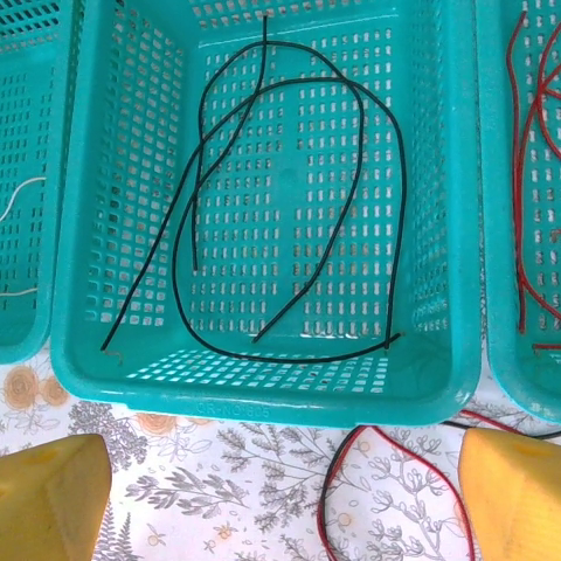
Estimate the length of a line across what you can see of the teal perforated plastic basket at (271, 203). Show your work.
Physical span ≈ 26.0 cm
Edges: (64, 213), (477, 213)
Span in pixels = 477 - 64 = 413 px
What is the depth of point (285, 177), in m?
0.381
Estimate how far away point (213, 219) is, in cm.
39.4
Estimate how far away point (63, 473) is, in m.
0.076
